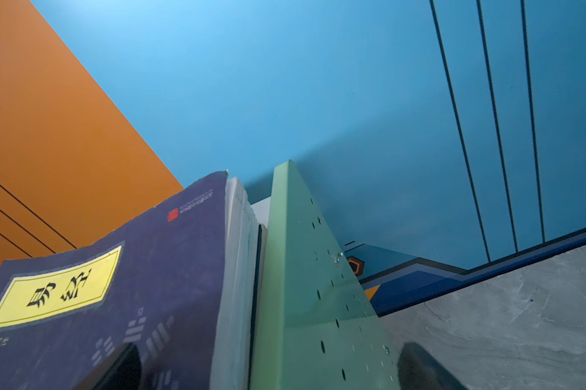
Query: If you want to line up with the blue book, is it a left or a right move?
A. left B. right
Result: A. left
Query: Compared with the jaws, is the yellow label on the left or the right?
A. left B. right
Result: A. left
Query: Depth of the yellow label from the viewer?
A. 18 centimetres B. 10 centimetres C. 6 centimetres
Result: A. 18 centimetres
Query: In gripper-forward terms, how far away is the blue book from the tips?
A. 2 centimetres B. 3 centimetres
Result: B. 3 centimetres
